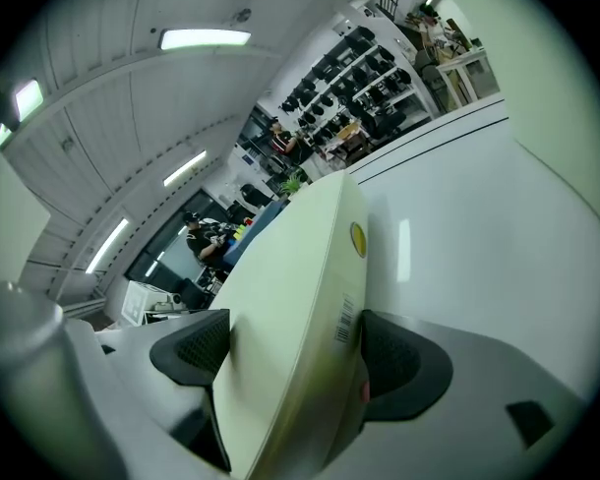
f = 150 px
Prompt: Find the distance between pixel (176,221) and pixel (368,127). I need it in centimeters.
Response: It comes to 526.3 cm.

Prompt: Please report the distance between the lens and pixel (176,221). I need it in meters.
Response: 3.700 m.

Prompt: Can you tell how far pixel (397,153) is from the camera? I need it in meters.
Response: That's 0.219 m.

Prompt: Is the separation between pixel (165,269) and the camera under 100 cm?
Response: no

